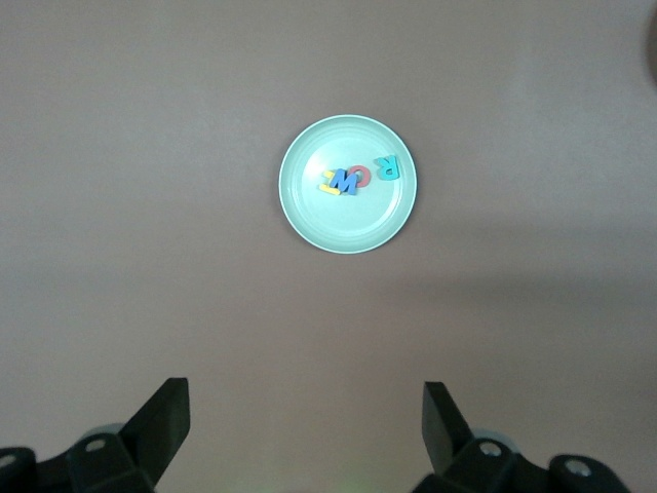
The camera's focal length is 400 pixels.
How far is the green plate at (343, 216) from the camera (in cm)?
57.4
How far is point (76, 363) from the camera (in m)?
0.672
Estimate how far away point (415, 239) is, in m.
0.611
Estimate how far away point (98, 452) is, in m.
0.105
